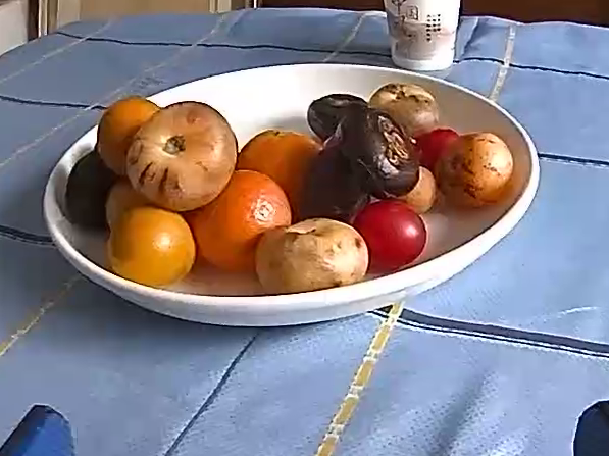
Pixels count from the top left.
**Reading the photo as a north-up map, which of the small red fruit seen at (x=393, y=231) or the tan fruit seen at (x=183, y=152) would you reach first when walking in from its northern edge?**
the tan fruit

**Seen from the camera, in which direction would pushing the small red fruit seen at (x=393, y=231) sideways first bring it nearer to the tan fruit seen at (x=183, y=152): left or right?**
left

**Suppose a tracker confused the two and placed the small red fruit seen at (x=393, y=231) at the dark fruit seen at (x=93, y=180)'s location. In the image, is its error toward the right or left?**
left

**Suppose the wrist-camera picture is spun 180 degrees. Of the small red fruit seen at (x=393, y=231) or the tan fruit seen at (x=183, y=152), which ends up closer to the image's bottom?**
the tan fruit

